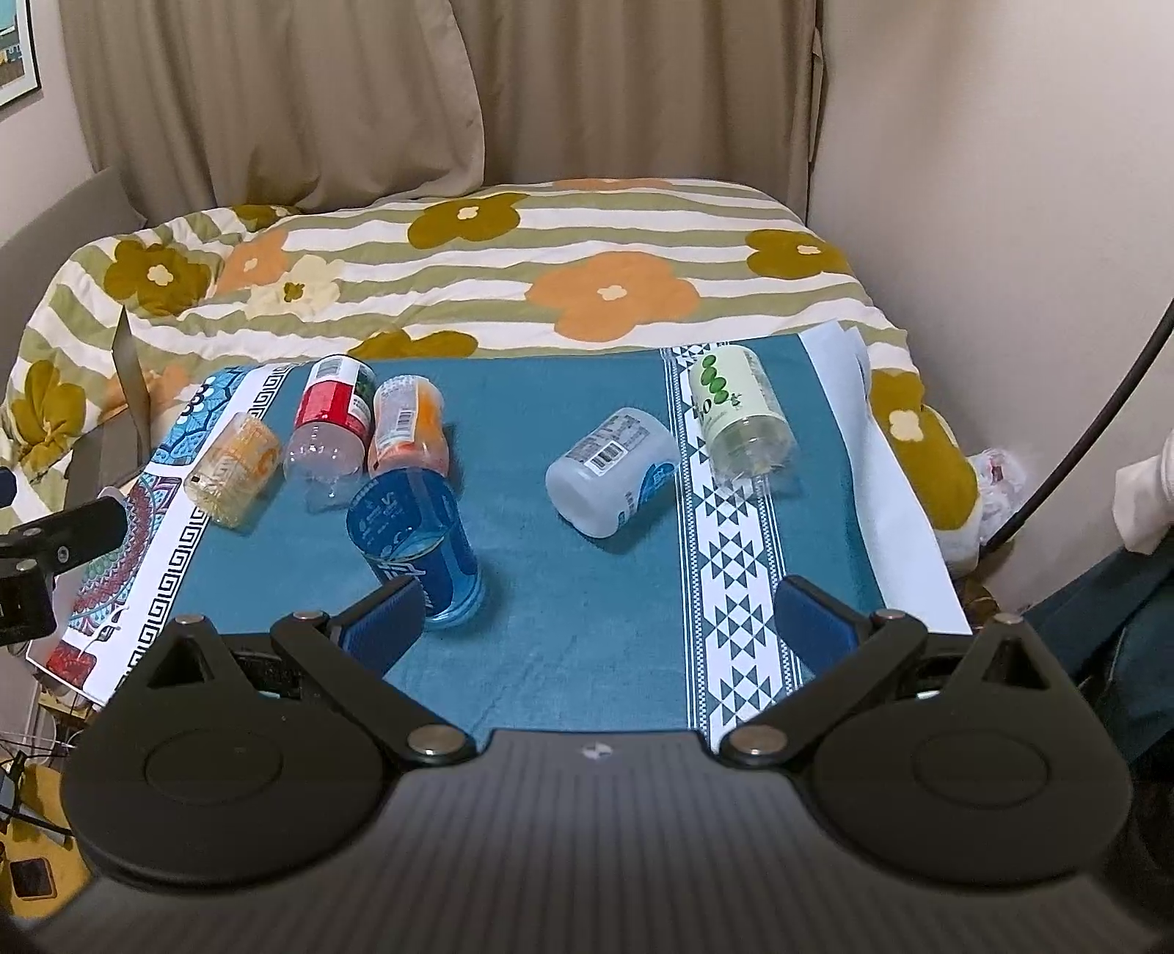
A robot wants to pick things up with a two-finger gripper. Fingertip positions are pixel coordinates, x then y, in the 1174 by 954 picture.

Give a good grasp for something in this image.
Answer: [[541, 484], [678, 487]]

